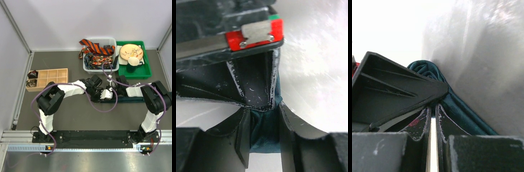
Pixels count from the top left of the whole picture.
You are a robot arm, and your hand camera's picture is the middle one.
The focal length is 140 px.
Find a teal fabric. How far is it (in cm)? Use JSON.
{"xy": [264, 134], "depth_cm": 12.3}
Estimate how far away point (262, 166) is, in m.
0.173
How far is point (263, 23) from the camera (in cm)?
4.4
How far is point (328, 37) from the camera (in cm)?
13.2
